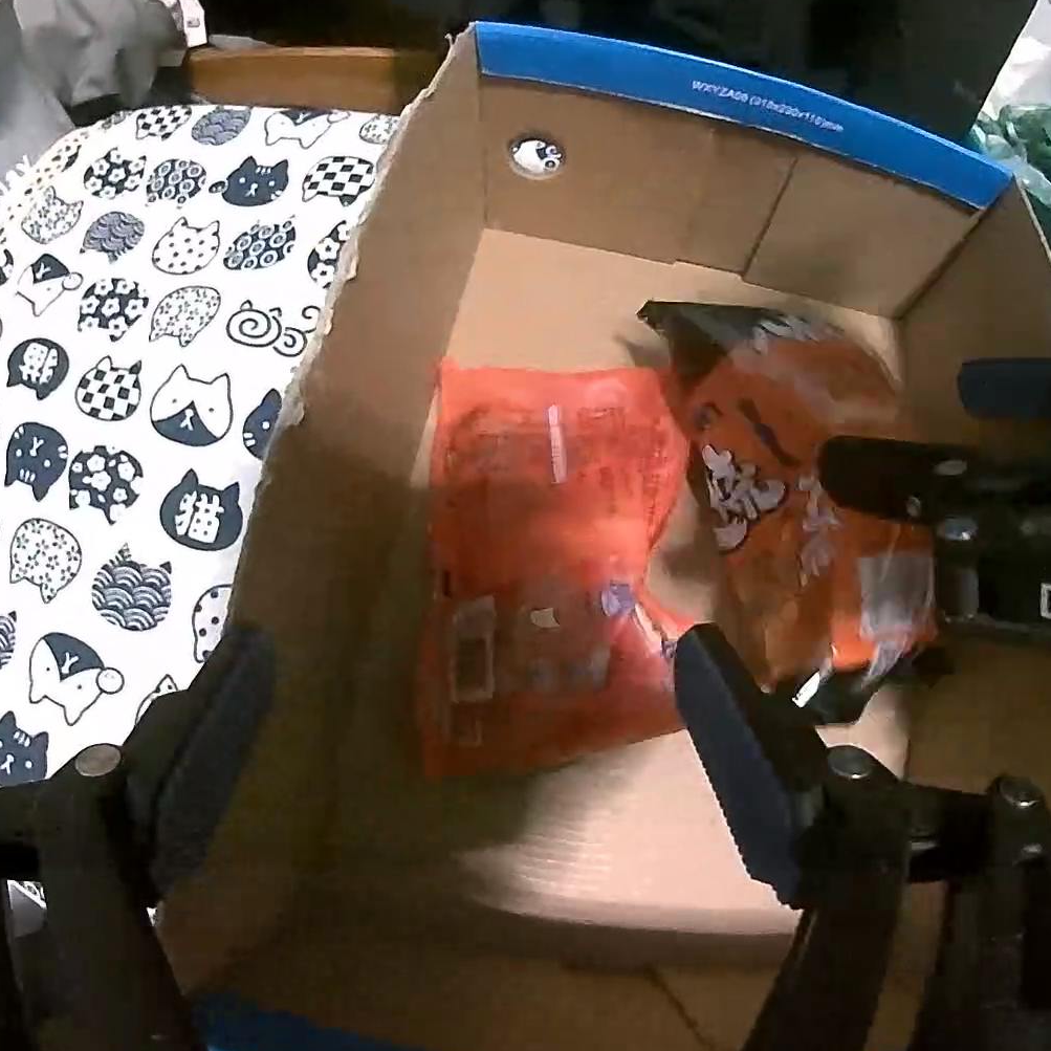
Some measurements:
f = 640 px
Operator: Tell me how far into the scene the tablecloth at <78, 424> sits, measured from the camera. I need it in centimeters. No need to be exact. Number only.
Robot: 26
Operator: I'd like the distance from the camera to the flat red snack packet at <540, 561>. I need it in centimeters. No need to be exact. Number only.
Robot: 19
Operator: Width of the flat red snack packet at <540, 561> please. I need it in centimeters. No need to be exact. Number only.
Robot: 7
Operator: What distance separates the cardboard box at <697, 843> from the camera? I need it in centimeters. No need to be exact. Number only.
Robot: 18
